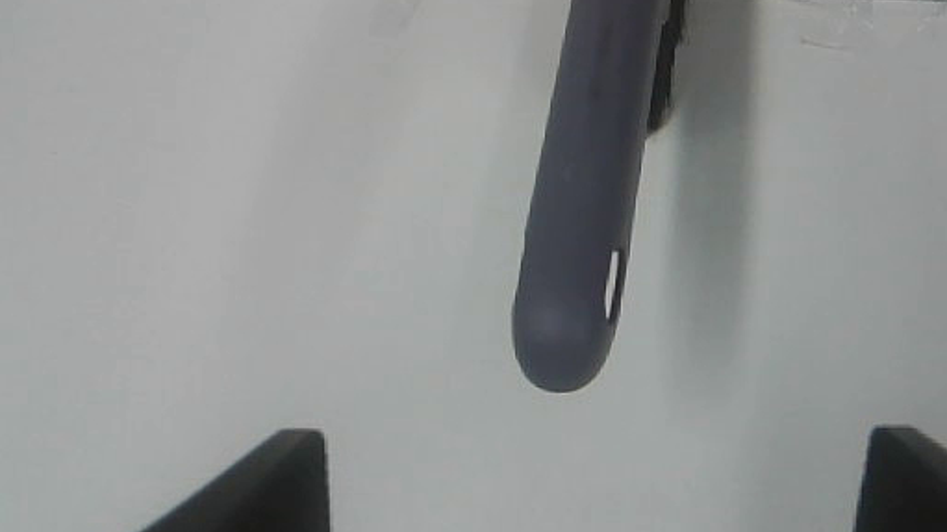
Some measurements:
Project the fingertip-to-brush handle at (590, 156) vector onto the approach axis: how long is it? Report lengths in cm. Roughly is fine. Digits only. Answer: 15
